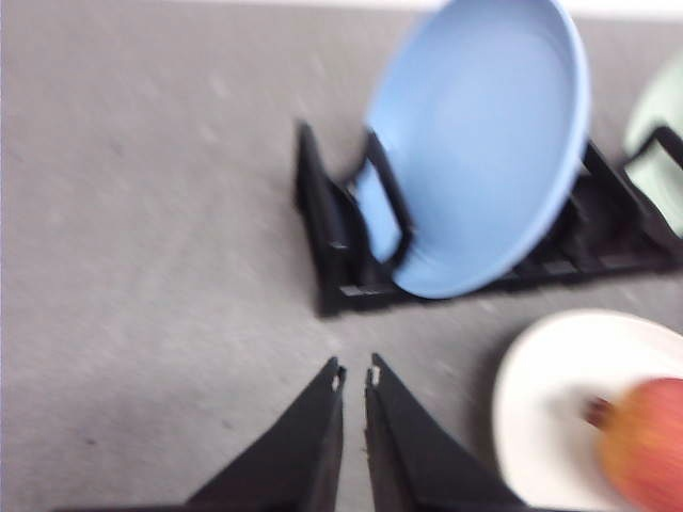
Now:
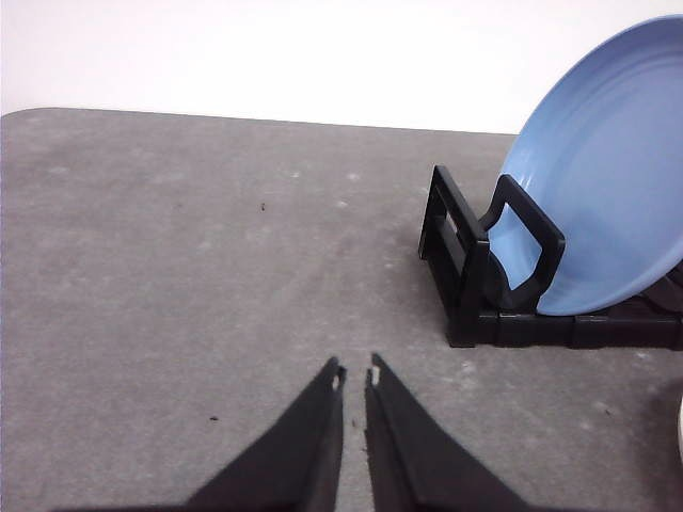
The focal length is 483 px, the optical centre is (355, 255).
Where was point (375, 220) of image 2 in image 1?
[247, 158]
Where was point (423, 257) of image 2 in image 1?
[297, 210]
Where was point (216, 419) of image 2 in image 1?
[95, 443]
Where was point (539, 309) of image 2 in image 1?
[396, 283]
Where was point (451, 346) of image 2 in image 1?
[320, 320]
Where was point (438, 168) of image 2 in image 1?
[303, 128]
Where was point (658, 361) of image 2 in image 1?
[500, 311]
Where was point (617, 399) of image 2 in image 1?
[457, 358]
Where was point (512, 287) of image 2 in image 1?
[375, 251]
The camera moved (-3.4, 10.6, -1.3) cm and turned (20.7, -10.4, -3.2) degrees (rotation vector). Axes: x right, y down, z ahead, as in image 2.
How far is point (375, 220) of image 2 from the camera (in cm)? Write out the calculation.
In image 1: (247, 158)
Lens distortion: small
With the camera's turn undone = (247, 158) rotated by (-20.7, 10.4, 3.2) degrees = (338, 332)
Disparity in y = 332 - 220 = 112 px
Pixels from centre = 332 - 255 = 77 px
Depth = (focal length * move down - pixels from centre * move ahead) / disparity = (483 * 10.6 - 77 * (-1.3)) / 112 = (5119.8 - (-100.1)) / 112 = 5219.9 / 112 = 46.6 cm
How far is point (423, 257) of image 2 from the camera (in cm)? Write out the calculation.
In image 1: (297, 210)
Lens distortion: small
With the camera's turn undone = (297, 210) rotated by (-20.7, 10.4, 3.2) degrees = (383, 387)
Disparity in y = 387 - 257 = 130 px
Pixels from centre = 387 - 255 = 132 px
Depth = (focal length * move down - pixels from centre * move ahead) / disparity = (483 * 10.6 - 132 * (-1.3)) / 130 = (5119.8 - (-171.6)) / 130 = 5291.4 / 130 = 40.7 cm
